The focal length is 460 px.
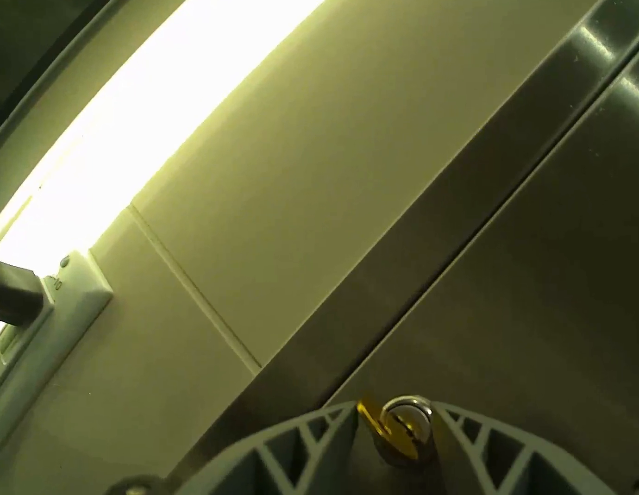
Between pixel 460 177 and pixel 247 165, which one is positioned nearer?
pixel 460 177

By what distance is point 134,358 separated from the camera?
0.631 feet

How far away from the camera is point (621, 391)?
0.11 meters

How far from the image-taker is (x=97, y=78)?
219 millimetres

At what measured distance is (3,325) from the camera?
0.23 m

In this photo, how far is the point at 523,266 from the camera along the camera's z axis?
0.13 metres

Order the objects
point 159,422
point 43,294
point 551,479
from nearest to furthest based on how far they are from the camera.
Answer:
point 551,479
point 159,422
point 43,294

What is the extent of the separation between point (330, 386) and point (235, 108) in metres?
0.14

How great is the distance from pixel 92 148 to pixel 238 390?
169 mm

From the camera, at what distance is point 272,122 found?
0.21 metres

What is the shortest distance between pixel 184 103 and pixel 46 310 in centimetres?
12.3

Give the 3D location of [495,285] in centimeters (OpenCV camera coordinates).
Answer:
(5.4, 1.1, 13.3)

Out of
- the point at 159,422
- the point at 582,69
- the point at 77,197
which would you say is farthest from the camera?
the point at 77,197

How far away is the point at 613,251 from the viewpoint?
120 mm

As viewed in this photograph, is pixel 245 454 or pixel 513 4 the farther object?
pixel 513 4

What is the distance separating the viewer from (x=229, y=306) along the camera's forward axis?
0.593 ft

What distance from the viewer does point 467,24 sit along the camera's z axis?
0.18 meters

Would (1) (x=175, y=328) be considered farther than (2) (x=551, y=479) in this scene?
Yes

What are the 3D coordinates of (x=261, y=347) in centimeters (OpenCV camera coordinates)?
(-2.2, 3.6, 16.7)

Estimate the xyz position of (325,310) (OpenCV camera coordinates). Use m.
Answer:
(0.001, 0.021, 0.157)

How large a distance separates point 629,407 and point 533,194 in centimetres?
7.2

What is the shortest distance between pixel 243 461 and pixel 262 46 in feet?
0.67

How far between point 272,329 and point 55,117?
148mm
